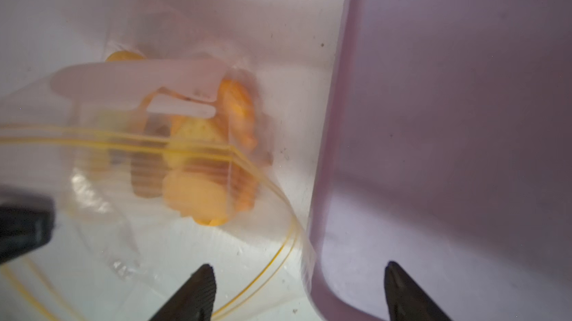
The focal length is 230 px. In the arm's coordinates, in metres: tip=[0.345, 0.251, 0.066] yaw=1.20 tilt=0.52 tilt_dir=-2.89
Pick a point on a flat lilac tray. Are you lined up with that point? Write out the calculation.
Flat lilac tray: pixel (480, 118)
Where the gripper would land: (330, 227)
Gap right in the image ≈ 0.077 m
Gap up in the image ≈ 0.063 m
Image right, in the arm's axes = (cos(yaw), sin(yaw)) = (cos(1.20), sin(1.20)) = (0.362, 0.932)
Image up, in the arm's axes = (-sin(yaw), cos(yaw)) = (-0.932, 0.362)
Move = gap right * image right + gap up * image up = 0.077 * (0.362, 0.932) + 0.063 * (-0.932, 0.362) = (-0.031, 0.095) m
Goal = tip + move = (0.345, 0.251) + (-0.031, 0.095) = (0.314, 0.346) m
Length of the move = sqrt((-0.031)^2 + 0.095^2) = 0.100 m
Lined up (within 0.02 m)? 0.100 >= 0.02, so no
